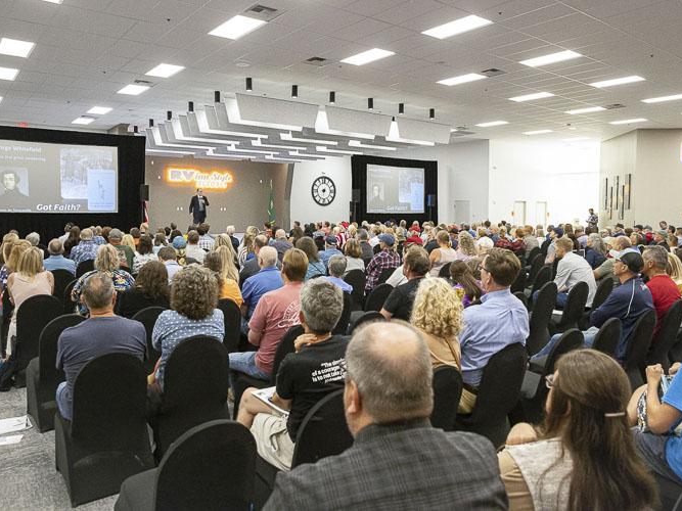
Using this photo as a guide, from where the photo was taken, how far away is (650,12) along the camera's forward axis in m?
6.32

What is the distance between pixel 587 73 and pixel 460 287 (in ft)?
24.0

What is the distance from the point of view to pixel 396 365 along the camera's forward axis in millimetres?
1090

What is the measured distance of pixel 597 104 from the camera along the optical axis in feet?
40.4

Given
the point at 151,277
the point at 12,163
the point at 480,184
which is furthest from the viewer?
the point at 480,184

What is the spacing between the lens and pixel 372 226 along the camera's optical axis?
11514 mm

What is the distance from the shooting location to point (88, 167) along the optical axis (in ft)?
43.9

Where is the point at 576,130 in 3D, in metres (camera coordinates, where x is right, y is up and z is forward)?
(7.86, 4.19, 16.76)

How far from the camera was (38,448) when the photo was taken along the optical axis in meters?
3.34

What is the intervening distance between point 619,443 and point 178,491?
1310 millimetres

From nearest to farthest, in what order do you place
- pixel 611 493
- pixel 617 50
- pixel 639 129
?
1. pixel 611 493
2. pixel 617 50
3. pixel 639 129

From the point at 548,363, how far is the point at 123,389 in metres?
2.44

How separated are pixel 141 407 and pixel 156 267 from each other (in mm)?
1779

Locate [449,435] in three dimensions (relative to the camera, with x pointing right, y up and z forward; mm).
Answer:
(233, -388, 1081)

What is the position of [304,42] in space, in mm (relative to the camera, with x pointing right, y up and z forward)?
(-557, 3236, 7674)

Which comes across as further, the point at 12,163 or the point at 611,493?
the point at 12,163

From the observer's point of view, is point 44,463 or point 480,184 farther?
point 480,184

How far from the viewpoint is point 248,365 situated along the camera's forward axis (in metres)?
3.54

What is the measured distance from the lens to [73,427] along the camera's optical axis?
262 centimetres

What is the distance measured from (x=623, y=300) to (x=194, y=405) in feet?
10.3

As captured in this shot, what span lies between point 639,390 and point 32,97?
13760 mm

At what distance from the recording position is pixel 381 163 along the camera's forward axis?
1979 centimetres

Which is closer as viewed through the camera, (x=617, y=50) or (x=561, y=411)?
(x=561, y=411)
